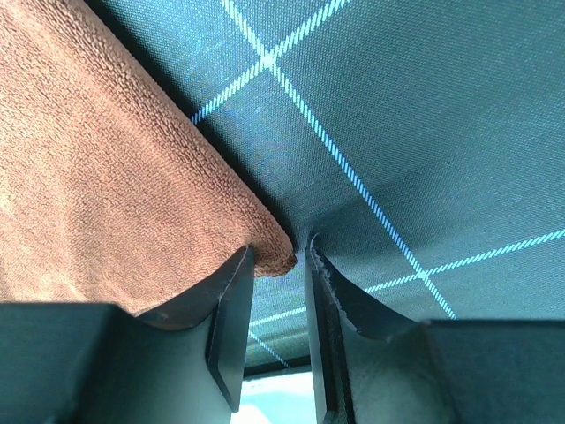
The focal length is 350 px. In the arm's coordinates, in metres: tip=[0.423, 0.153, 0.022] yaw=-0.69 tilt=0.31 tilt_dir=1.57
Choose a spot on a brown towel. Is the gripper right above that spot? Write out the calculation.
Brown towel: at (122, 208)
Spot straight below the gripper: (277, 253)
Gap right in the picture: about -0.073 m
Gap up in the picture: about 0.011 m
Picture right, in the arm's axes = (cos(yaw), sin(yaw)) = (cos(-0.69), sin(-0.69)) = (0.771, -0.637)
Picture up, in the arm's axes = (-sin(yaw), cos(yaw)) = (0.637, 0.771)
Move = gap right * picture right + gap up * picture up = -0.073 * (0.771, -0.637) + 0.011 * (0.637, 0.771) = (-0.049, 0.055) m
New position = tip + move = (0.423, 0.153) + (-0.049, 0.055) = (0.374, 0.208) m
Length of the move = sqrt((-0.049)^2 + 0.055^2) = 0.074 m
Lined up (within 0.02 m)? 0.074 >= 0.02, so no
